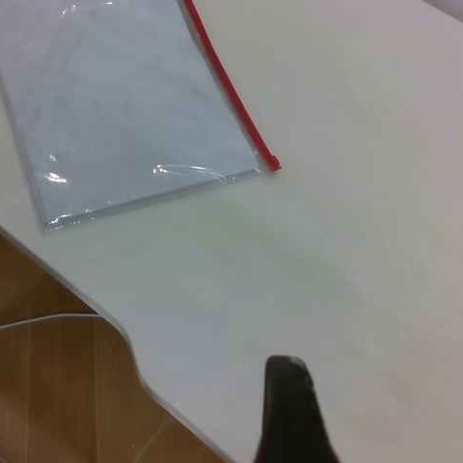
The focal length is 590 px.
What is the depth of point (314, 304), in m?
0.516
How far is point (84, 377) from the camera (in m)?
1.267
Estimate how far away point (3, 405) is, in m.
1.231
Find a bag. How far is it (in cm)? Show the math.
Location: (113, 106)
Opposite edges: (8, 116), (219, 60)
Size in the image = sqrt((219 - 8)^2 + (116 - 60)^2) = 218 px
Real size: about 23.8 cm
Distance from the camera = focal length * real size / size in the image = 590 * 23.8 / 218 = 64.4 cm
